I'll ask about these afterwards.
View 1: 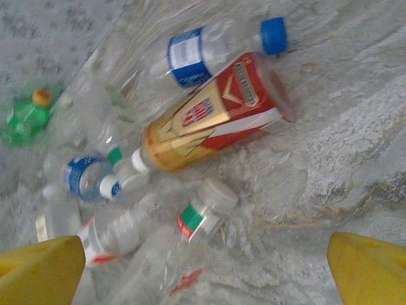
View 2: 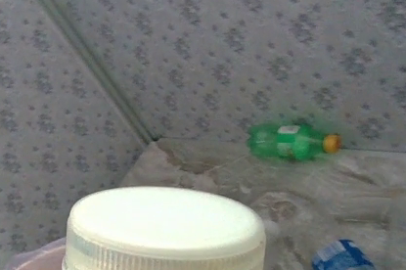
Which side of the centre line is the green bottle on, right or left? right
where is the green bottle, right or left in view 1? left
